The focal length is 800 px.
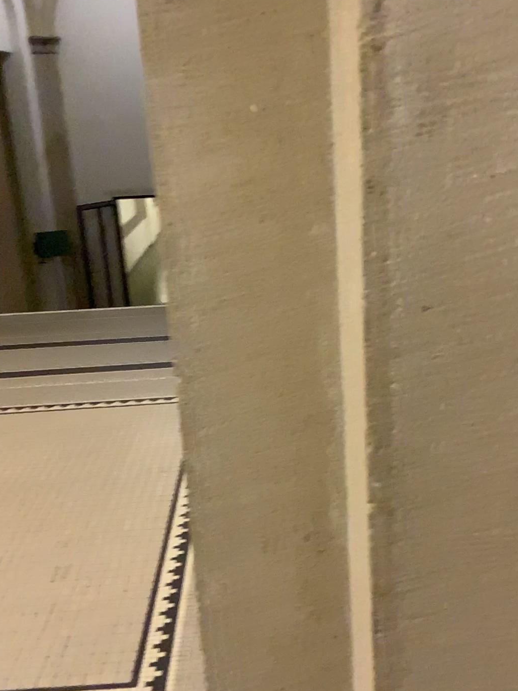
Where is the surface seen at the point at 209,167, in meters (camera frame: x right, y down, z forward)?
(-0.05, -0.18, 0.81)

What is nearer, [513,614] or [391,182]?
[391,182]

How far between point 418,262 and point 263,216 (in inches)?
8.6

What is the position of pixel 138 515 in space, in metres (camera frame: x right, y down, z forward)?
(-0.47, 0.67, 3.18)

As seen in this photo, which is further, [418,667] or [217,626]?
[217,626]

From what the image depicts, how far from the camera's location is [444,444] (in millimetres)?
706

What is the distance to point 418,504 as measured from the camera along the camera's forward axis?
0.73m

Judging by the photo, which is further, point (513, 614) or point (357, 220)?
point (513, 614)

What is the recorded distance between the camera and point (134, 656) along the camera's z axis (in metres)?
2.32

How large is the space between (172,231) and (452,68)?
0.33 metres

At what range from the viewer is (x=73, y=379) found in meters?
4.79

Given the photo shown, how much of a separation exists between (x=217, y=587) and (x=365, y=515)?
23 cm

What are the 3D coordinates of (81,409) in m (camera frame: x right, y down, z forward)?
(-0.95, 0.34, 4.35)

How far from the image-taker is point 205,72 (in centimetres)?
78

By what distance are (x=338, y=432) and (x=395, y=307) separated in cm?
24

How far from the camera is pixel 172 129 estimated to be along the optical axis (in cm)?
79

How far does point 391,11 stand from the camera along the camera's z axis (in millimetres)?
606

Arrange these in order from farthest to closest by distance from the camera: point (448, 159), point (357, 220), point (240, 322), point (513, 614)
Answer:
point (240, 322) > point (513, 614) > point (357, 220) > point (448, 159)

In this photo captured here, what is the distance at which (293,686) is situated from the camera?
1.00m

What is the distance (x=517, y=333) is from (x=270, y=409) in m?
0.31

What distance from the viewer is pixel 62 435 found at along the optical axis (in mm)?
4027

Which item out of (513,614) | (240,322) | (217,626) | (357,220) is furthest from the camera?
(217,626)

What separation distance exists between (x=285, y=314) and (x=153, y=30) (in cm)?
31
